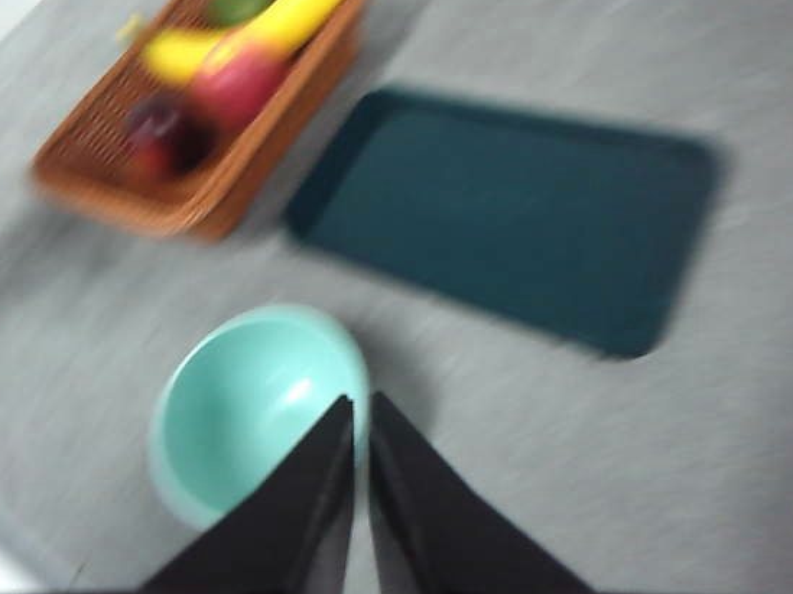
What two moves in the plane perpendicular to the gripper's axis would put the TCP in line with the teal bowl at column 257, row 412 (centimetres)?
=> 6.2 to the left, 16.1 down
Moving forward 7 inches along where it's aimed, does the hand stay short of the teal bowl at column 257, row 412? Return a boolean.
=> True
